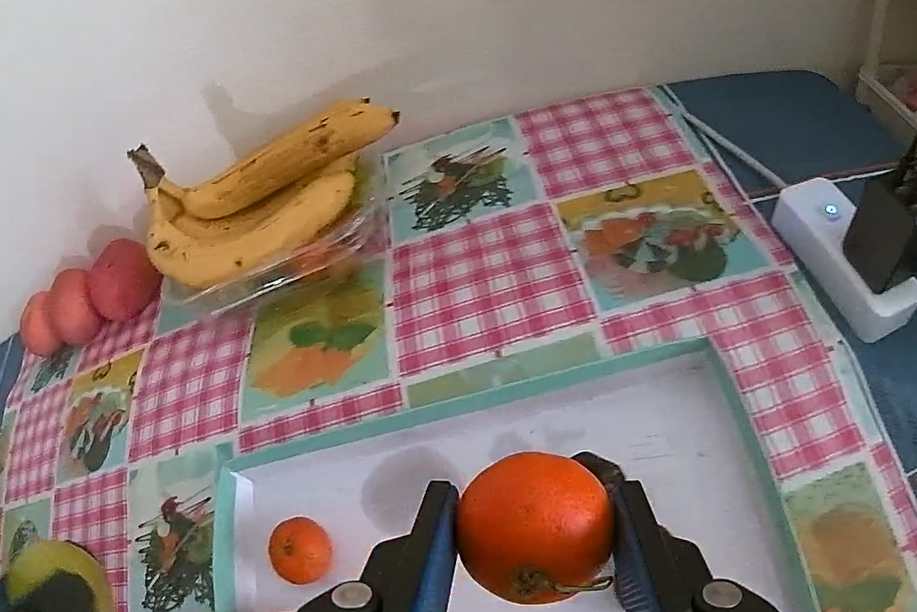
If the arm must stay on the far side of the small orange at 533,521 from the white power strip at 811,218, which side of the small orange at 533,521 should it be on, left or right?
Left.
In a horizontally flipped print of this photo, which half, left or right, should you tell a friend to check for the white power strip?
Left.
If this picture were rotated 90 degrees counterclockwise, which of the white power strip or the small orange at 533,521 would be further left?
The white power strip.
